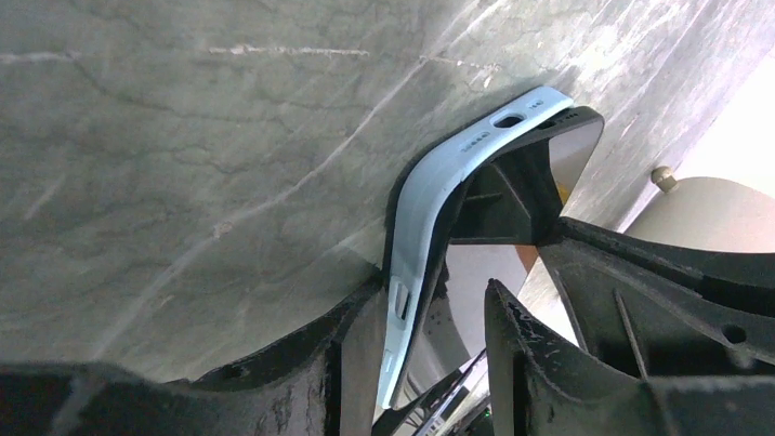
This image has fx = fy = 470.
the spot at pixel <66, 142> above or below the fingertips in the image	Above.
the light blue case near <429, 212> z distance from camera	0.120m.
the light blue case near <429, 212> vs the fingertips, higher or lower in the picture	Higher.
